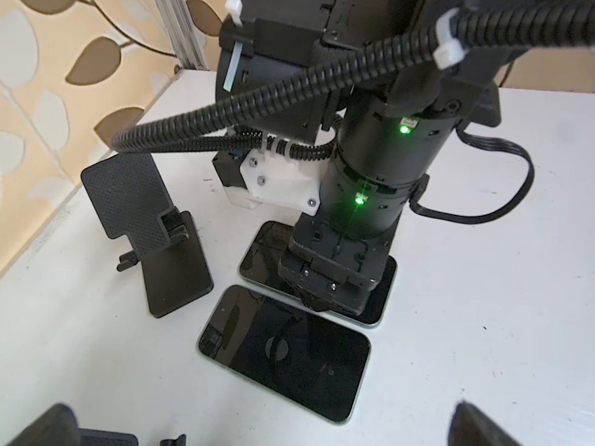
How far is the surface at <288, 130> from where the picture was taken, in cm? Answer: Around 19.2 centimetres.
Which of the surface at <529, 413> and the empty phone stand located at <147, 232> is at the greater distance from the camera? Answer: The empty phone stand located at <147, 232>.
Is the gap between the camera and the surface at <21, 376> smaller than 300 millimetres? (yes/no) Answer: No.
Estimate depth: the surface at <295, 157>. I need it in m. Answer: Around 0.268 metres.
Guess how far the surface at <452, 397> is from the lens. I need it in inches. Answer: Around 11.7 inches.
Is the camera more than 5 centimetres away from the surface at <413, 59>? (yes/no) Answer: Yes.
